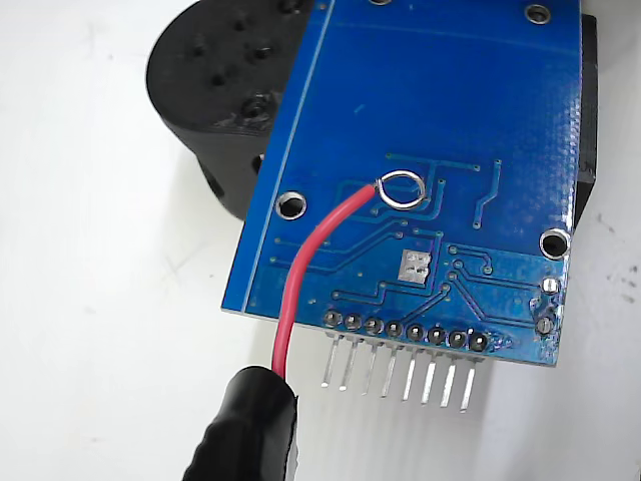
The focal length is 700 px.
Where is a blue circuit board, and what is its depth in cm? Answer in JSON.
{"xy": [457, 92], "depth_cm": 19.6}
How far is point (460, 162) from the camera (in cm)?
18.6
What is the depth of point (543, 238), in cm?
17.4
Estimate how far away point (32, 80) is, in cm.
34.2
